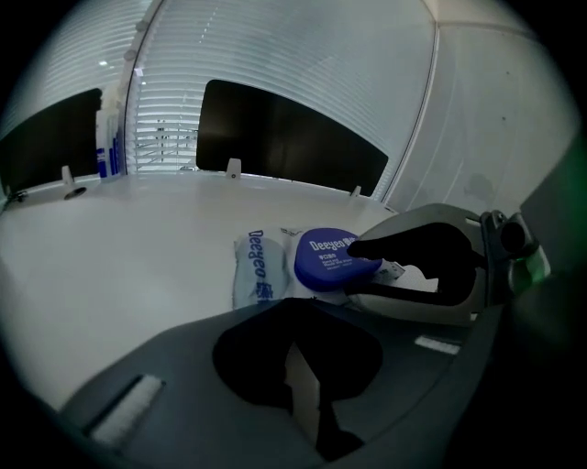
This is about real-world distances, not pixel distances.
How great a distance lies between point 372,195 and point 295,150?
21.16 inches

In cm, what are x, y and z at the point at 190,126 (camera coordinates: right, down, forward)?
(-27.0, -27.7, 25.8)

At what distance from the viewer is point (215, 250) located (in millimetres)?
142

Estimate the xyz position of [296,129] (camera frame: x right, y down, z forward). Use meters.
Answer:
(0.009, -0.299, 0.347)

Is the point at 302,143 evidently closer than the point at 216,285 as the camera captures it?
No

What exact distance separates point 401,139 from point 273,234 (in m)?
0.90

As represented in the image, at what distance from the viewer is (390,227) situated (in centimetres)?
8.8

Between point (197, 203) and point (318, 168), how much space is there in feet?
1.30

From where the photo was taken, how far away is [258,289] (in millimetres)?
110

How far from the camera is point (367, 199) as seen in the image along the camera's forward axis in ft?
2.16

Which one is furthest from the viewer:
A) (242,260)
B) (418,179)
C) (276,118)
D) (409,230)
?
(418,179)

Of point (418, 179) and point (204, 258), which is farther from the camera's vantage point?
point (418, 179)

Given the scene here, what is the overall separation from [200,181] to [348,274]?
358 millimetres

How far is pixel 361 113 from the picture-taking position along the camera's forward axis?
40.1 cm

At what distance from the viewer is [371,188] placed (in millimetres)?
642

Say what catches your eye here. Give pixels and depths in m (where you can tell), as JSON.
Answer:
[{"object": "table", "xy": [109, 265]}, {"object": "pack", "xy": [260, 267], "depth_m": 0.122}]

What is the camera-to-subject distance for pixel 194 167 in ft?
1.02

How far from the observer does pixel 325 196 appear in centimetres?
43.8
